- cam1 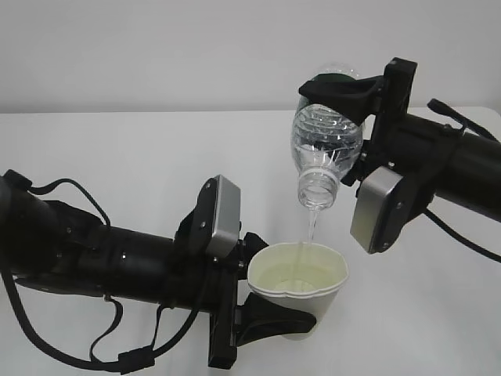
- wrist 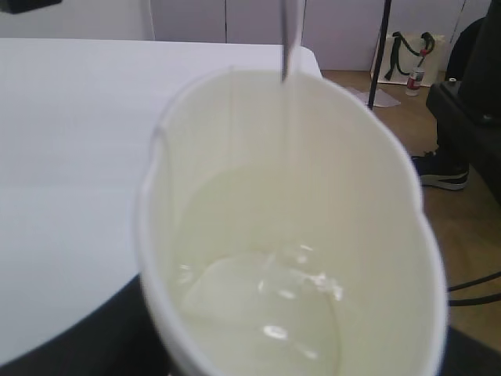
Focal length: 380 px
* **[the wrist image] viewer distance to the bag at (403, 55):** 2.0 metres
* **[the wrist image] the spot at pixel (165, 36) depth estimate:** 2.0 metres
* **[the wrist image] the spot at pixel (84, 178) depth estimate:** 0.3 metres
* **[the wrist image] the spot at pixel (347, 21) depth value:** 2.0 metres
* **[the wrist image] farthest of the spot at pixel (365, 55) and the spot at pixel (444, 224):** the spot at pixel (365, 55)
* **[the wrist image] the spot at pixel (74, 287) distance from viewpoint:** 0.2 metres
